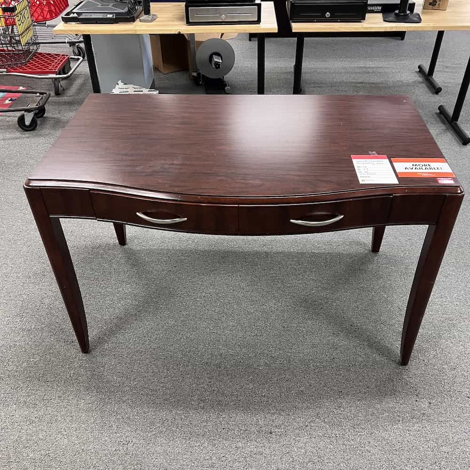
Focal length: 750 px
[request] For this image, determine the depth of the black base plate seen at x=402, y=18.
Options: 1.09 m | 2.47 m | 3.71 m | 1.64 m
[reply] 3.71 m
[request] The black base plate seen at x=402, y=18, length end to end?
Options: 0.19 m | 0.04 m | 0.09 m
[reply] 0.19 m
